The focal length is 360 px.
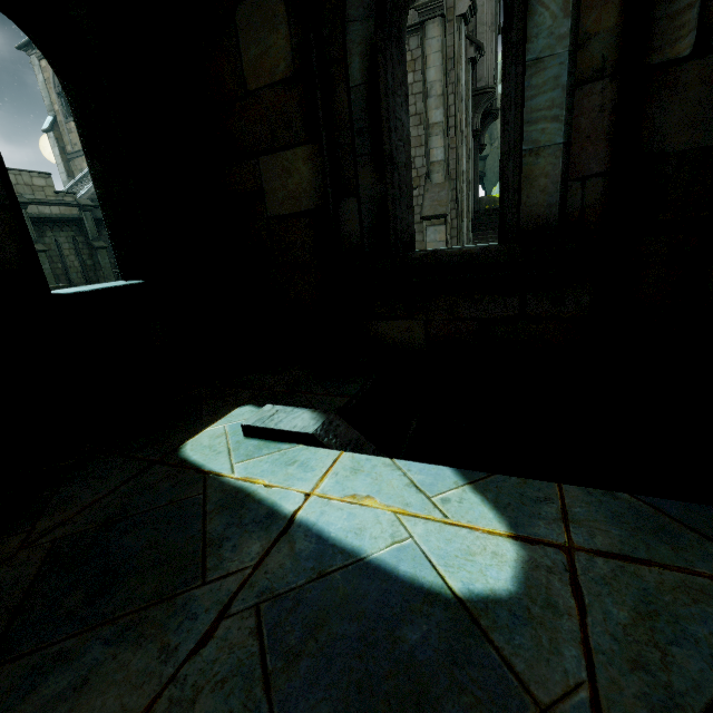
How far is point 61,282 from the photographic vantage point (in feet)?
59.3

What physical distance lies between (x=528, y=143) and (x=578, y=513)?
2062mm

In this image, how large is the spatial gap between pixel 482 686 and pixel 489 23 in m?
23.1

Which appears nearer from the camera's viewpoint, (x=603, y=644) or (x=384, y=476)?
(x=603, y=644)

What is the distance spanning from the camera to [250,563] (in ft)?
3.93

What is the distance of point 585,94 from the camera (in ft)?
6.62

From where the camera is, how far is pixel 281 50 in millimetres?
2621

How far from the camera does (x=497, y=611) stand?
38.0 inches

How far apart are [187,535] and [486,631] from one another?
41.9 inches

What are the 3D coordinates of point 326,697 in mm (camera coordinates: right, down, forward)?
(-68, 785, 819)

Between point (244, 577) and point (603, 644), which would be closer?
point (603, 644)

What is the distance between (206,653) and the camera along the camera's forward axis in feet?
3.08

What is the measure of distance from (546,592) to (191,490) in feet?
4.65

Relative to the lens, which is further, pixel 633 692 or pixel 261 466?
pixel 261 466

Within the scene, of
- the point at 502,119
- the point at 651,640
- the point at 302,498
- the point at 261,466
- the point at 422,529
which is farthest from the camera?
the point at 502,119

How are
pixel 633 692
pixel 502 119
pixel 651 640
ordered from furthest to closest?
pixel 502 119
pixel 651 640
pixel 633 692

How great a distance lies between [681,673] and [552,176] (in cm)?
230

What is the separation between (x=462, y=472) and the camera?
5.02 ft

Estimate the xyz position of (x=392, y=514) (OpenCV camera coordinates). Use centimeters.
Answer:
(14, 59, 134)

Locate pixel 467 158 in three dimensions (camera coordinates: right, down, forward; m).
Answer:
(4.82, -8.59, 15.49)

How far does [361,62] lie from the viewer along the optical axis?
236 centimetres

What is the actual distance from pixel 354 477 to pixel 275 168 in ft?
8.41

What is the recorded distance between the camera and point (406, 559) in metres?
1.15
